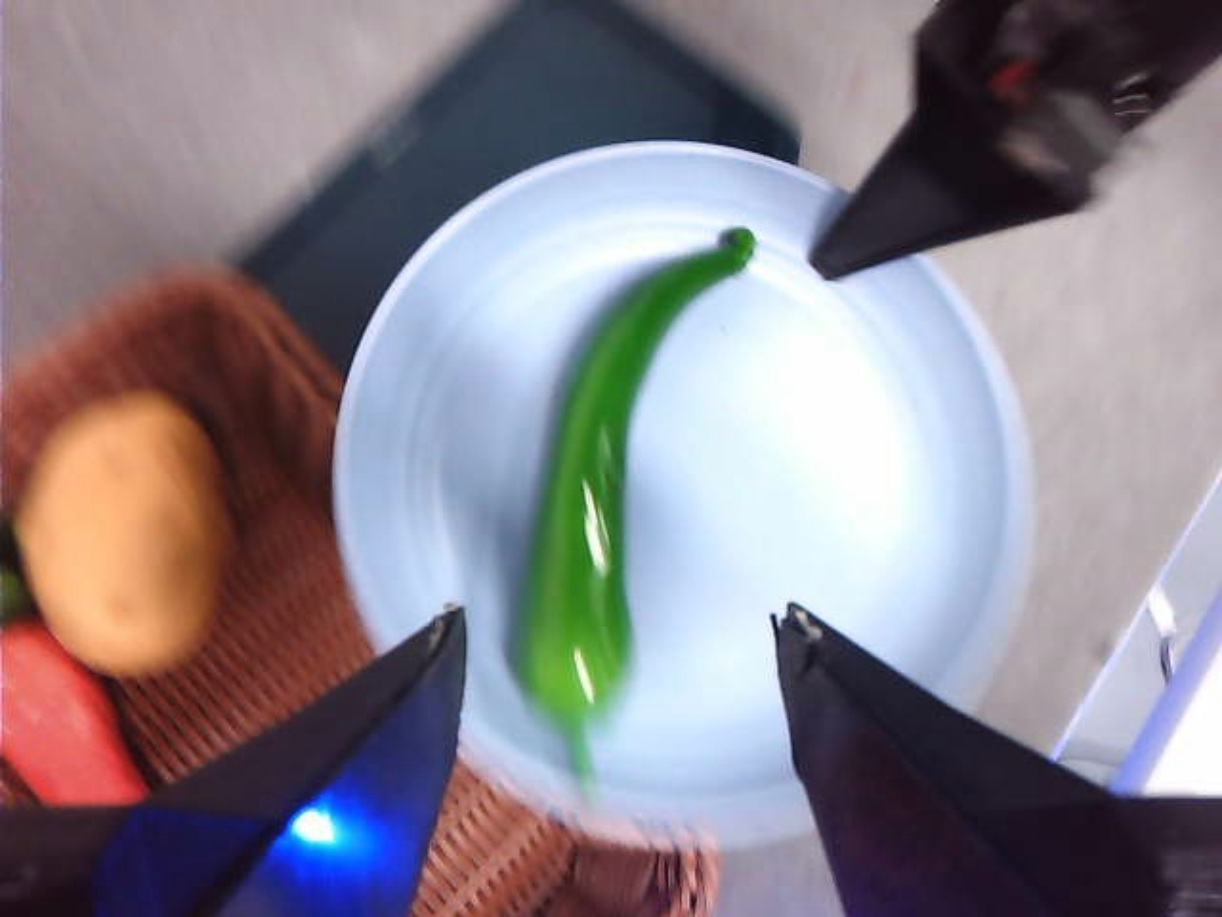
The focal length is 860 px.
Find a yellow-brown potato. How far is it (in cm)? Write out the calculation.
Position in the image: (125, 530)
Edges: (93, 401), (160, 668)
Span in the image = √((160 - 93)² + (668 - 401)²) = 275 px
True span ≈ 9.9 cm
Distance = focal length · true span / span in the image = 860 · 9.9 / 275 = 31.0 cm
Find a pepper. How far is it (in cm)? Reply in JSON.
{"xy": [579, 610], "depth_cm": 24.4}
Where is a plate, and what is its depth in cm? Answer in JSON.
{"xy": [829, 440], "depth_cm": 28.7}
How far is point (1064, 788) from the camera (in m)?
0.078
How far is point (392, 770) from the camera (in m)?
0.096
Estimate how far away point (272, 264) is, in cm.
38.4
